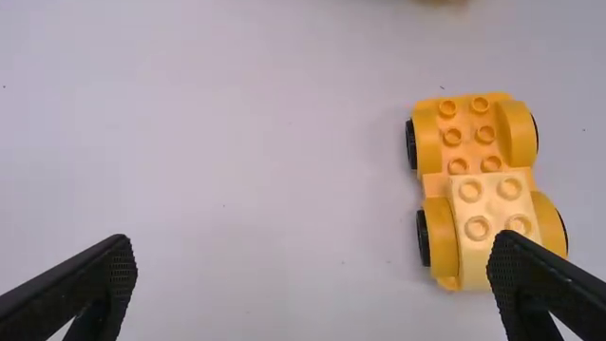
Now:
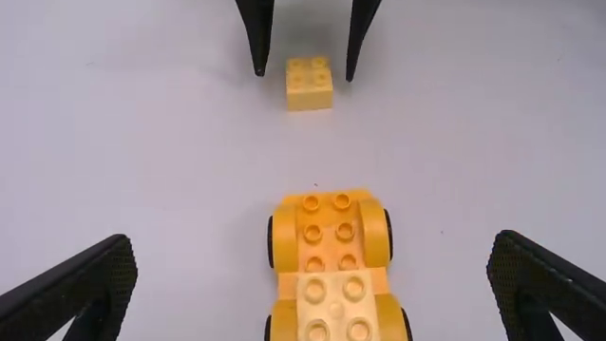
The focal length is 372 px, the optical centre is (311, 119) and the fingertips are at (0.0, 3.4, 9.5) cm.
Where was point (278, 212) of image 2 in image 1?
[417, 117]
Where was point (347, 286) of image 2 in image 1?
[503, 186]
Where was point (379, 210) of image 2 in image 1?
[526, 114]
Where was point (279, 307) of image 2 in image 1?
[431, 204]
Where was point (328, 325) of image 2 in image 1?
[489, 221]
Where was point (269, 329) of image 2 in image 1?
[424, 223]
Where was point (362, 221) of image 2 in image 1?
[507, 125]
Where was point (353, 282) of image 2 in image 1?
[508, 183]
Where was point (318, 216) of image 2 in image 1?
[456, 119]
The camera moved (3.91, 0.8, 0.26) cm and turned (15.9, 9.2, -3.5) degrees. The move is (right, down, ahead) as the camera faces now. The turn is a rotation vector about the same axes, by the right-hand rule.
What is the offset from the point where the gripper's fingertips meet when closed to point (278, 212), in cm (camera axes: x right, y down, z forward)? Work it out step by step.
Same point in image 1: (417, 117)
Lens distortion: small
With the camera's turn undone = (417, 117) rotated by (-15.9, -9.2, 3.5) degrees = (354, 226)
Disparity in x = 354 − 278 = 76 px
Pixels from centre = 354 − 311 = 43 px
Depth = (focal length × move right − pixels from centre × move ahead) ÷ disparity = (372 × 3.91 − 43 × 0.26) ÷ 76 = (1454.52 − 11.18) ÷ 76 = 1443.34 ÷ 76 = 19.0 cm
Right of the camera = (x − centre x) × depth ÷ focal length = (278 − 311) × 19.0 ÷ 372 = -1.7 cm
Down from the camera = (y − centre y) × depth ÷ focal length = (212 − 119) × 19.0 ÷ 372 = 4.8 cm
From the fingertips = (right, down, depth) − fingertips = (-1.7, 4.8, 19.0) − (0.0, 3.4, 9.5) = (-1.7, 1.4, 9.5) cm
If I closed now, would that point be between the fingertips? no
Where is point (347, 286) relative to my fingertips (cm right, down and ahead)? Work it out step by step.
Same point in image 1: (503, 186)
Lens distortion: small
With the camera's turn undone = (503, 186) rotated by (-15.9, -9.2, 3.5) degrees = (439, 303)
Disparity in x = 439 − 347 = 92 px
Pixels from centre = 439 − 311 = 128 px
Depth = (focal length × move right − pixels from centre × move ahead) ÷ disparity = (372 × 3.91 − 128 × 0.26) ÷ 92 = (1454.52 − 33.28) ÷ 92 = 1421.24 ÷ 92 = 15.4 cm
Right of the camera = (x − centre x) × depth ÷ focal length = (347 − 311) × 15.4 ÷ 372 = 1.5 cm
Down from the camera = (y − centre y) × depth ÷ focal length = (286 − 119) × 15.4 ÷ 372 = 6.9 cm
From the fingertips = (right, down, depth) − fingertips = (1.5, 6.9, 15.4) − (0.0, 3.4, 9.5) = (1.5, 3.5, 5.9) cm
If I closed now, would that point be between the fingertips? no
